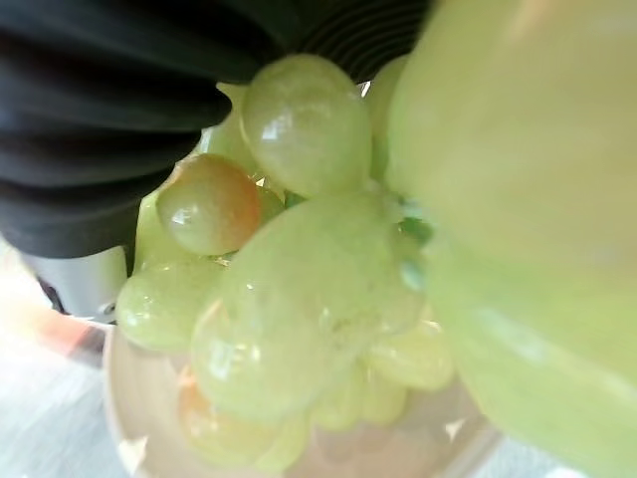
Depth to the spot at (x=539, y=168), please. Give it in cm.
Around 4.5 cm.
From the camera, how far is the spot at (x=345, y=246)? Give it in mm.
Around 61 mm.
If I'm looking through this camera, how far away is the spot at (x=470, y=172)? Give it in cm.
Around 5.0 cm.
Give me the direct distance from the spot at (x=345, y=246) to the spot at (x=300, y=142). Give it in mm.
Around 23 mm.
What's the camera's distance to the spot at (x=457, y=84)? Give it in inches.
Around 2.0 in.
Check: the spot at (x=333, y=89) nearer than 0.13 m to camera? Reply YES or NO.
YES.
